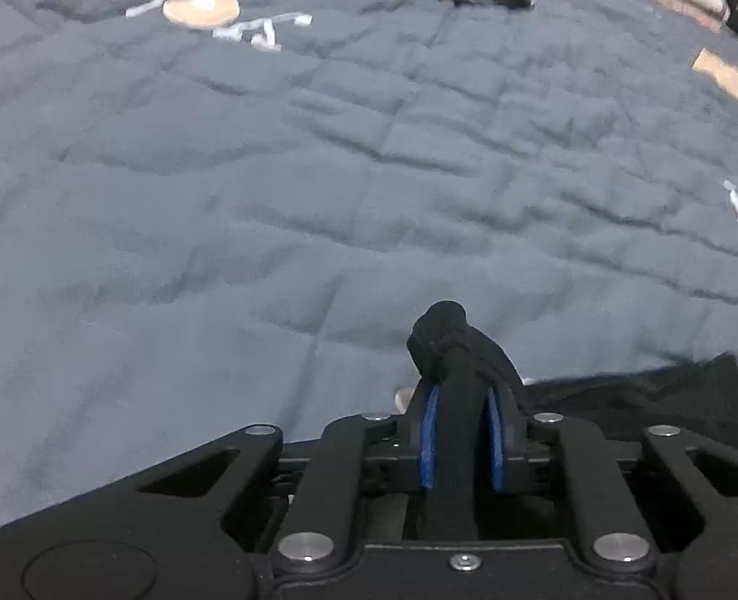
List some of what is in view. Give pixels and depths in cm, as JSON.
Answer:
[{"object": "dark grey quilted bedspread", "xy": [379, 162], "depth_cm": 28.1}, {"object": "black T-shirt", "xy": [724, 406], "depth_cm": 19.4}]

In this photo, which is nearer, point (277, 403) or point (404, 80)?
point (277, 403)

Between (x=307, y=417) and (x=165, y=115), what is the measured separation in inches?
7.40

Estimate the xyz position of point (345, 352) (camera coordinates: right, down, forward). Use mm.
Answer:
(-9, 20, 203)

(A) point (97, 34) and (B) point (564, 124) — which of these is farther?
(B) point (564, 124)

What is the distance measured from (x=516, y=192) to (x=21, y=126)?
0.932 feet

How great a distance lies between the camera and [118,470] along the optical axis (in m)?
0.155

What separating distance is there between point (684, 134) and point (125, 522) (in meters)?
0.516

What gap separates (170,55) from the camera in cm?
30.9

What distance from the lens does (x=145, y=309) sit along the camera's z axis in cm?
19.6

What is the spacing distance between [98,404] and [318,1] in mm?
382

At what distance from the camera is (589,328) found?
0.236 meters

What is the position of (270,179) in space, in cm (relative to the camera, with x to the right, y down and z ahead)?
(-4.9, -5.7, 25.4)

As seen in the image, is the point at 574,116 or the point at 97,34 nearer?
the point at 97,34

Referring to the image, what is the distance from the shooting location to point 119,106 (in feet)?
0.880

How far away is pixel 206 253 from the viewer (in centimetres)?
21.8

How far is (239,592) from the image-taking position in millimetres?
56

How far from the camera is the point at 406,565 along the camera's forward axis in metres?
0.061
